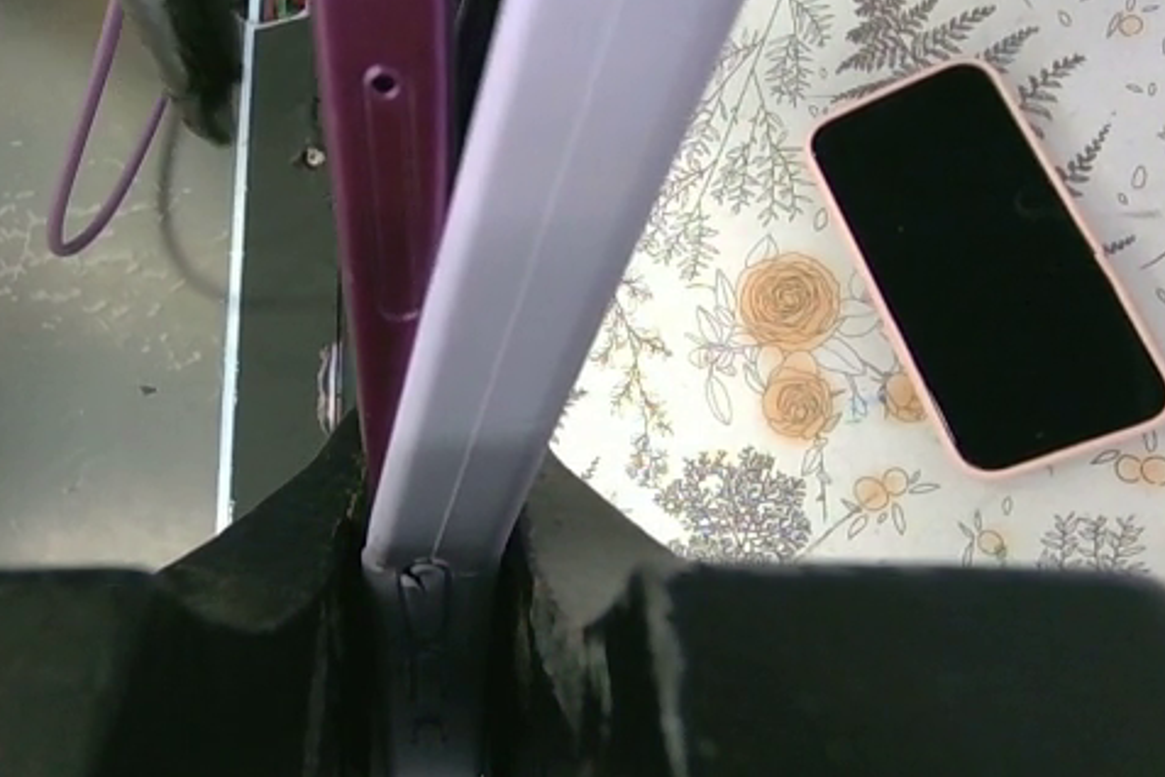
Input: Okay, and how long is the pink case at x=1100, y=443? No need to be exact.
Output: 15 cm
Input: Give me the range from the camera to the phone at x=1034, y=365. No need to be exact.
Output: 34 cm
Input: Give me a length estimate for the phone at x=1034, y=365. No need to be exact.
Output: 15 cm
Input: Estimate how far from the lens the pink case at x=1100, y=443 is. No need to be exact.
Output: 32 cm
